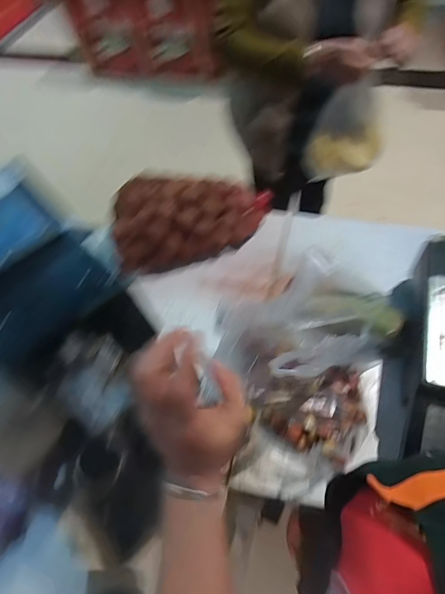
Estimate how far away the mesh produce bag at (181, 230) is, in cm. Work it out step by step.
Endpoints: (113, 204), (268, 211)
Physical size ≈ 34.7 cm
Apparent size = √((268 − 113)² + (211 − 204)²) = 155 px
Focal length ≈ 370 px
Depth = focal length × physical size / apparent size = 370 × 34.7 / 155 = 82.8 cm
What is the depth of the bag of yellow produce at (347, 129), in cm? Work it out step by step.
Endpoints: (344, 85), (344, 175)
Physical size ≈ 22.3 cm
Apparent size = 175 − 85 = 90 px
Depth = focal length × physical size / apparent size = 370 × 22.3 / 90 = 91.7 cm
